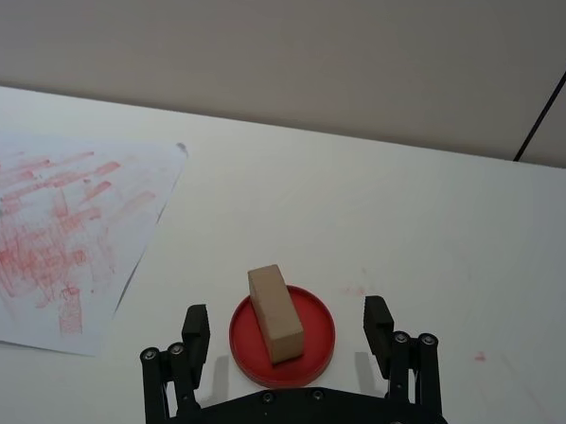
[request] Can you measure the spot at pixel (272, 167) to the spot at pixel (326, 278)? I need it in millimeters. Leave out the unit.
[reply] 127
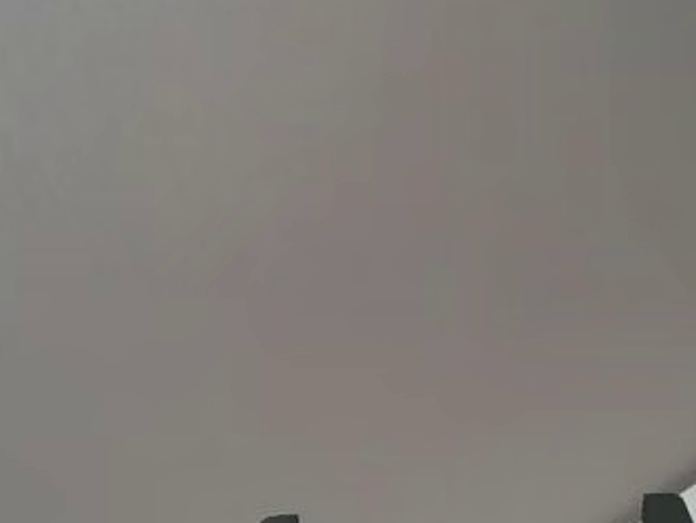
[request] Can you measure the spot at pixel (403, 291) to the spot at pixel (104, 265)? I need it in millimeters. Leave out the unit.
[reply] 123
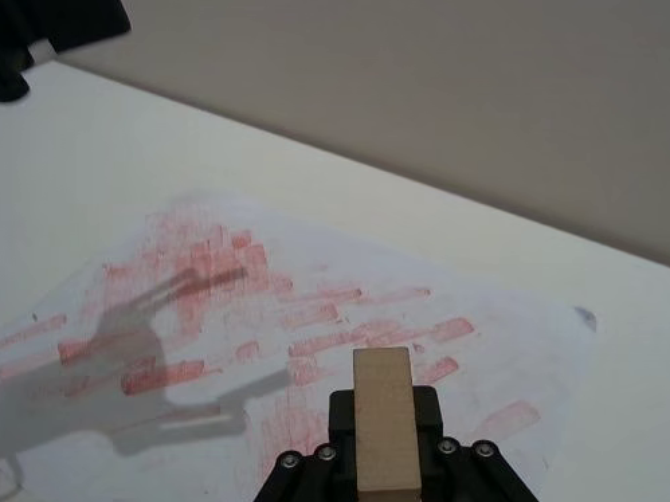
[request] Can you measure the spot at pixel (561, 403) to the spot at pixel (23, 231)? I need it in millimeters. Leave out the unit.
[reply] 359
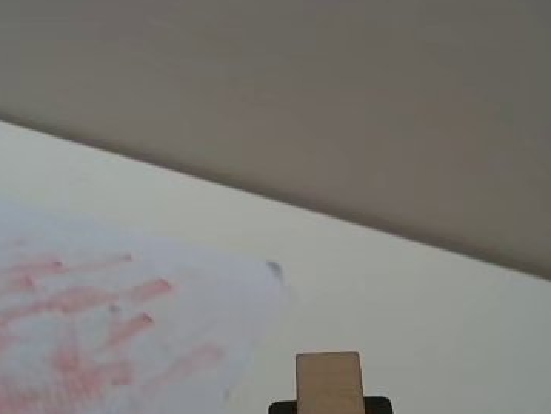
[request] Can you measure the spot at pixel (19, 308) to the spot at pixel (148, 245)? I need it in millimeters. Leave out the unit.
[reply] 79
